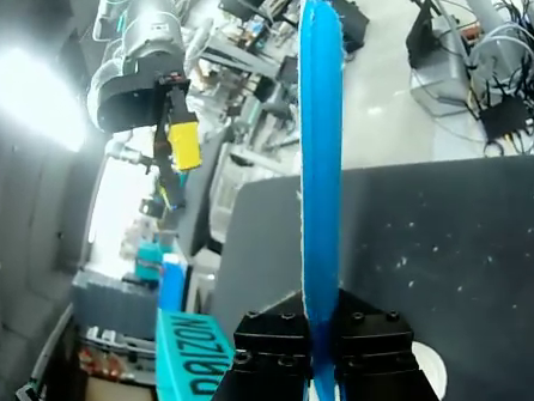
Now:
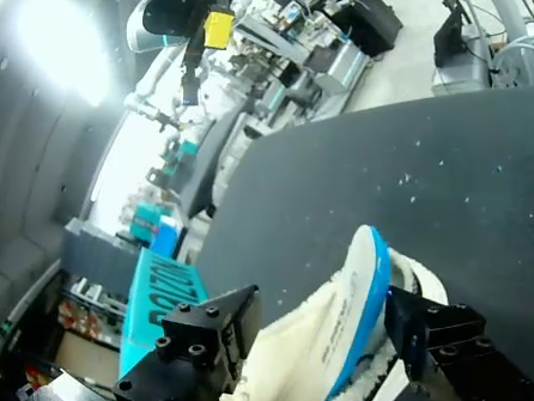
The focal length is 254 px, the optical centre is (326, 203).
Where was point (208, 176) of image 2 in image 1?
[203, 212]
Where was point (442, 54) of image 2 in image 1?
[416, 55]
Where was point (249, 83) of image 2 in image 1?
[224, 101]
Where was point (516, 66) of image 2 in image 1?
[492, 55]
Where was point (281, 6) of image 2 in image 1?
[244, 19]
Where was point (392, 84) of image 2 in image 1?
[368, 86]
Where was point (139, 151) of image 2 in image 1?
[128, 189]
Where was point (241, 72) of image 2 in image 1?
[214, 91]
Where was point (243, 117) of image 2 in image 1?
[226, 147]
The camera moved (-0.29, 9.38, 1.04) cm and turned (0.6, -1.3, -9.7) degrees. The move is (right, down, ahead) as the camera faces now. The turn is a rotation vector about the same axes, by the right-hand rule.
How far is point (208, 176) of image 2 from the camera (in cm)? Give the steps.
Same point in image 1: (203, 212)
Lens distortion: too large to triangulate
Depth by eye ≈ 116.6 cm
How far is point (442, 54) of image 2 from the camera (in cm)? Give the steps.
Same point in image 1: (416, 55)
Lens distortion: too large to triangulate
Depth by eye ≈ 78.6 cm
